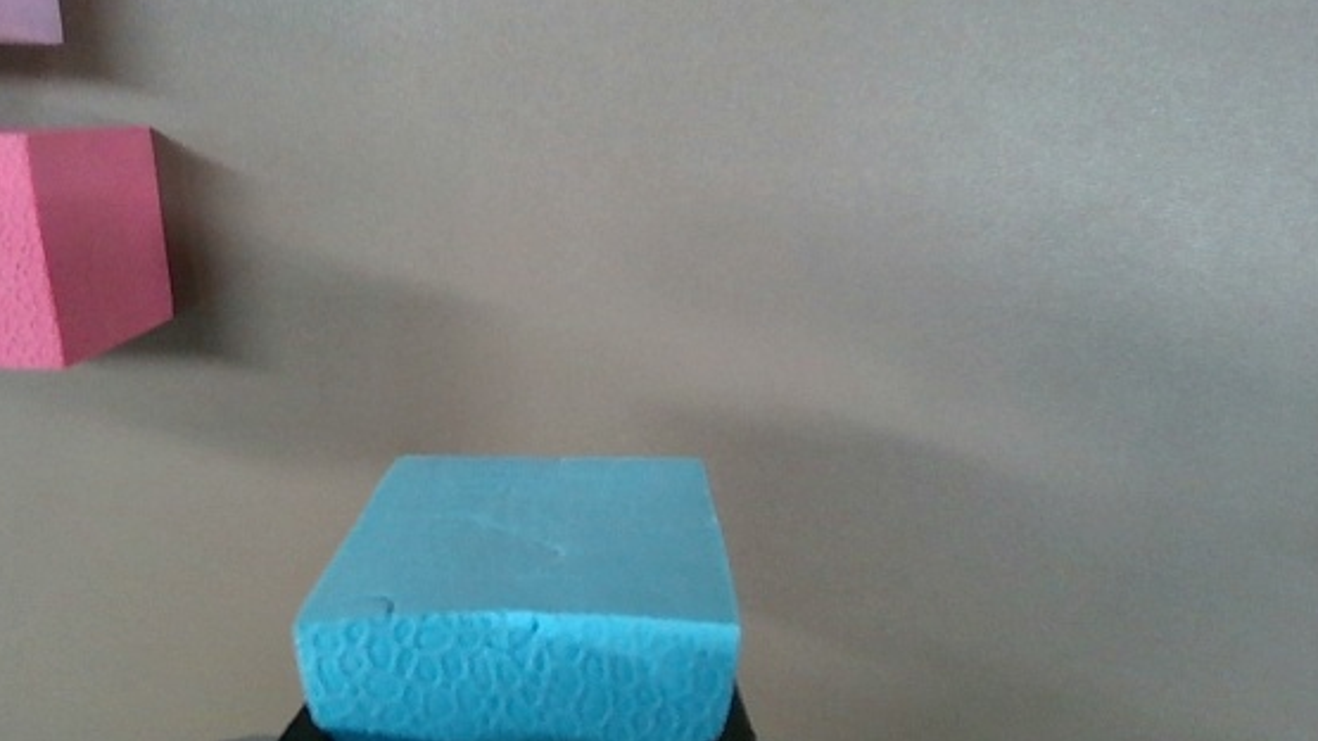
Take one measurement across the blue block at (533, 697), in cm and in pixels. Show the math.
Physical size ≈ 5.8 cm
Edges: (307, 697), (730, 697)
Size in the image = 730 - 307 = 423 px
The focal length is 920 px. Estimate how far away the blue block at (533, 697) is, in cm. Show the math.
Distance from the camera = focal length · physical size / size in the image = 920 · 5.8 / 423 = 12.6 cm
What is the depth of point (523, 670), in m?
0.123
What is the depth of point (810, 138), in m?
0.270
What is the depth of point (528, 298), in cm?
28.8
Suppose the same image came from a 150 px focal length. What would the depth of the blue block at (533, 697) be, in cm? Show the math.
Distance from the camera = focal length · physical size / size in the image = 150 · 5.8 / 423 = 2.1 cm
